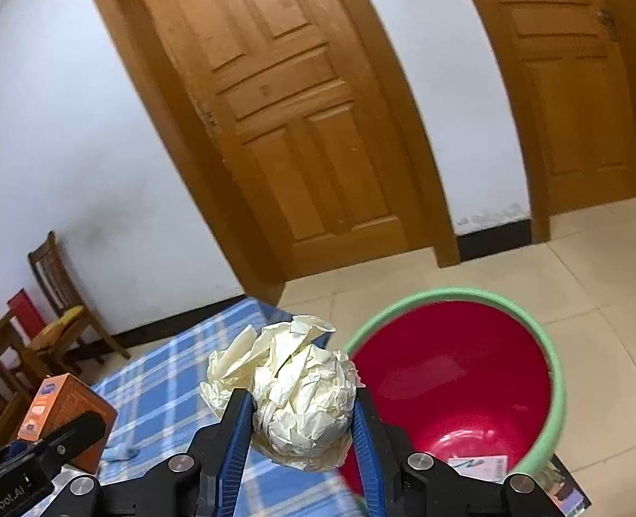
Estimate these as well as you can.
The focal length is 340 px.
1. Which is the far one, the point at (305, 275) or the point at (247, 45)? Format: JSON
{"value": "point at (305, 275)"}
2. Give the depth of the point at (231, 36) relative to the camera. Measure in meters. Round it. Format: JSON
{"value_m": 1.2}
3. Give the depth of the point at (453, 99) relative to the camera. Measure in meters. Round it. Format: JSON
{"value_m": 1.1}
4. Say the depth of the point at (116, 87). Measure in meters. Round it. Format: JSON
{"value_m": 1.2}
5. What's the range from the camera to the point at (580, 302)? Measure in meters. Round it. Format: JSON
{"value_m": 0.9}
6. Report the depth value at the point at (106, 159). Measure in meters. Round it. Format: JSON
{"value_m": 1.3}
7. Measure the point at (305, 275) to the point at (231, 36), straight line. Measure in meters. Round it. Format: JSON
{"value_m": 1.2}
